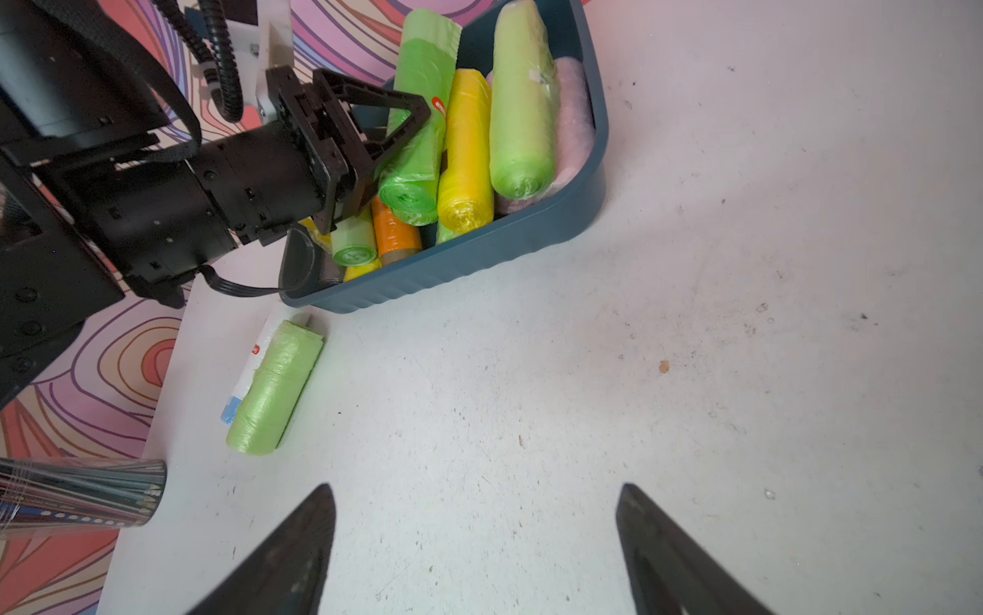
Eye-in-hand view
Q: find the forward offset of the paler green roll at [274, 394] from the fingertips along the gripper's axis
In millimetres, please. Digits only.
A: 235
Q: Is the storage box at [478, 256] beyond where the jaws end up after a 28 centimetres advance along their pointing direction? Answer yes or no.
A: no
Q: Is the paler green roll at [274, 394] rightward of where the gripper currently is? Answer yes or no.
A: no
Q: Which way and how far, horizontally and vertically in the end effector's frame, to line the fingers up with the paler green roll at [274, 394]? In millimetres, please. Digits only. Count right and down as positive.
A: [-223, 162]
